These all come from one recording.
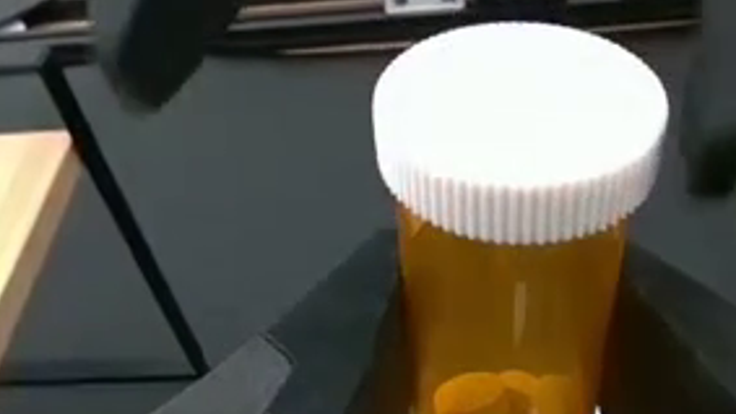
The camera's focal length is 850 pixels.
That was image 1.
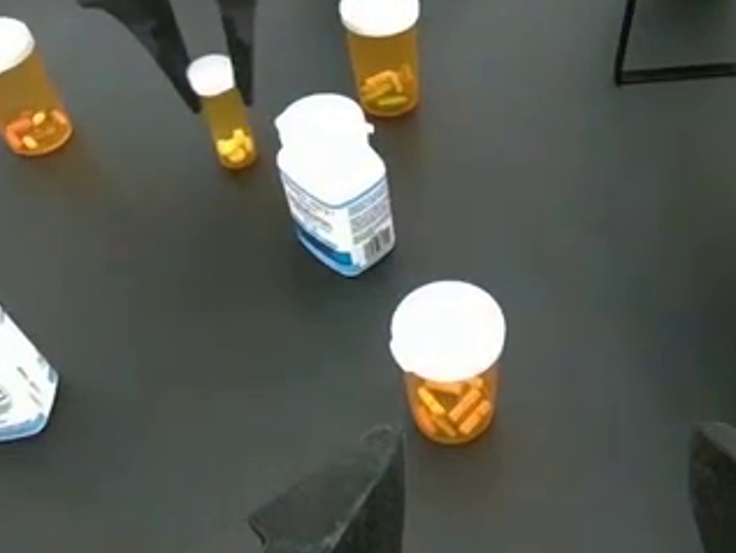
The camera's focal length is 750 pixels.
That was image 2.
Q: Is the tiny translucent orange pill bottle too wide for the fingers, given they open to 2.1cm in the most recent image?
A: yes
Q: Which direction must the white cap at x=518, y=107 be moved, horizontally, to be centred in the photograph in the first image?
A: left
